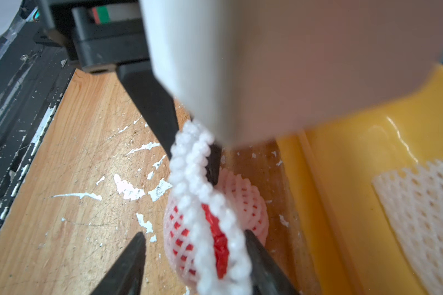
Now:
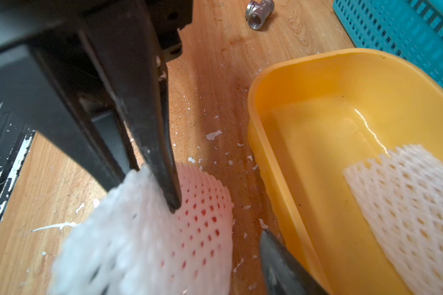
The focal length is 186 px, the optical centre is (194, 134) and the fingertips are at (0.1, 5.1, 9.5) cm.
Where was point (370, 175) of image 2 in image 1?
[404, 184]
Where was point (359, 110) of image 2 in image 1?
[392, 119]
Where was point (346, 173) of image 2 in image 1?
[376, 180]
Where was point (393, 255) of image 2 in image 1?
[422, 266]
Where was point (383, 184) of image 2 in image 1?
[418, 195]
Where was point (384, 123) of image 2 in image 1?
[420, 135]
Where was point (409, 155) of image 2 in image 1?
out of view
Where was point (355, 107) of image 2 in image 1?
[388, 116]
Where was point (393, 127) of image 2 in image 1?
[430, 141]
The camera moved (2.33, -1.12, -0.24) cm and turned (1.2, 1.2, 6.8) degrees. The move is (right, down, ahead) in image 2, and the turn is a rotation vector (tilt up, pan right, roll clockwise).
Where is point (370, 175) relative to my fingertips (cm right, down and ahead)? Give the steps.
Match in image 1: (404, 184)
Lens distortion: small
With the camera's turn undone = (404, 184) rotated by (-1.2, -1.2, -6.8) degrees = (401, 162)
Disparity in x = 401 − 370 = 31 px
Pixels from centre = 401 − 194 = 207 px
Depth = (focal length × move right − pixels from centre × move ahead) ÷ disparity = (186 × 2.33 − 207 × (-0.24)) ÷ 31 = (433.38 − (-49.68)) ÷ 31 = 483.06 ÷ 31 = 15.6 cm
Right of the camera ≈ 14.8 cm
Down from the camera ≈ 3.2 cm
From the fingertips = (right, down, depth) − fingertips = (14.8, 3.2, 15.6) − (0.1, 5.1, 9.5) = (14.7, -1.9, 6.1) cm
Would the fingertips close on that exact spot? no
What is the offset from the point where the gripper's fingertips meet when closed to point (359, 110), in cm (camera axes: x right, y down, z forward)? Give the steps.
Match in image 1: (392, 119)
Lens distortion: small
With the camera's turn undone = (392, 119) rotated by (-1.2, -1.2, -6.8) degrees = (381, 101)
Disparity in x = 381 − 359 = 22 px
Pixels from centre = 381 − 194 = 187 px
Depth = (focal length × move right − pixels from centre × move ahead) ÷ disparity = (186 × 2.33 − 187 × (-0.24)) ÷ 22 = (433.38 − (-44.88)) ÷ 22 = 478.26 ÷ 22 = 21.7 cm
Right of the camera ≈ 19.3 cm
Down from the camera ≈ -2.6 cm
From the fingertips = (right, down, depth) − fingertips = (19.3, -2.6, 21.7) − (0.1, 5.1, 9.5) = (19.2, -7.7, 12.2) cm
Would the fingertips close on that exact spot? no
